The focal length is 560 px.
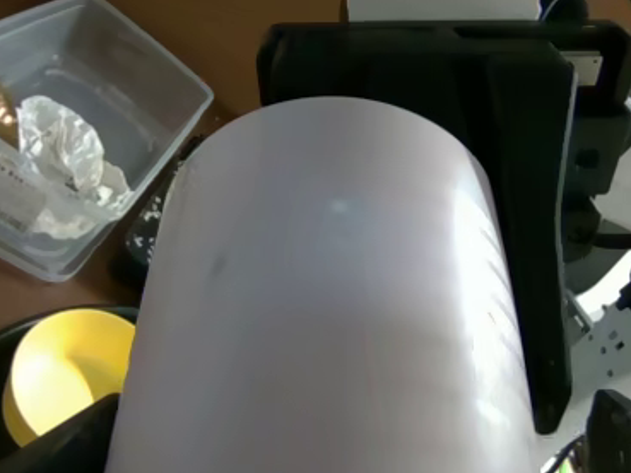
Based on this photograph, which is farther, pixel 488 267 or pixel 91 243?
pixel 91 243

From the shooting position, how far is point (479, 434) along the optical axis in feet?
0.222

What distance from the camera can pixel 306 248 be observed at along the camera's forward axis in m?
0.079

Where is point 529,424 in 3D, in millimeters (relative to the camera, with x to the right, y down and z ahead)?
(31, 27, 77)

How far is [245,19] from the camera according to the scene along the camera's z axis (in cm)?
82.5

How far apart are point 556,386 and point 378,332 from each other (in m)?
0.043

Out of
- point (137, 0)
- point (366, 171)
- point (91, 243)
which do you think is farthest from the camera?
point (137, 0)

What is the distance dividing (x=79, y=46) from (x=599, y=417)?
0.756 m

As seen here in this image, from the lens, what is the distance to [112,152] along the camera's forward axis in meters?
0.676

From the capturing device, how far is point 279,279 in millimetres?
76

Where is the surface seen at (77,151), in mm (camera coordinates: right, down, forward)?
(-240, -87, 586)

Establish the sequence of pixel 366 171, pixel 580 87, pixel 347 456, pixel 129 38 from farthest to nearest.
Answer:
1. pixel 129 38
2. pixel 580 87
3. pixel 366 171
4. pixel 347 456

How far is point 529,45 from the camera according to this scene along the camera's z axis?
0.404 ft

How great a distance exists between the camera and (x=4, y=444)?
0.406 m

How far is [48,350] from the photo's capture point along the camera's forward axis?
44.3 centimetres

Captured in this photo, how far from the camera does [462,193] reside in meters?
0.096

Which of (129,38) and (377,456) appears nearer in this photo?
(377,456)

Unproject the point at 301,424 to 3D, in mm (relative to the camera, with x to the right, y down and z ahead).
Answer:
(-1, 22, 65)

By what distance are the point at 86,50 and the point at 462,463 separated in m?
0.762

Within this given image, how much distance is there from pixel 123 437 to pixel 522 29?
129 mm

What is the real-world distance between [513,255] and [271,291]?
0.049m

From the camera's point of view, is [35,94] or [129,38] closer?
[35,94]

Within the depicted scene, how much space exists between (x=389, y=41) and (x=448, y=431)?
0.303 feet
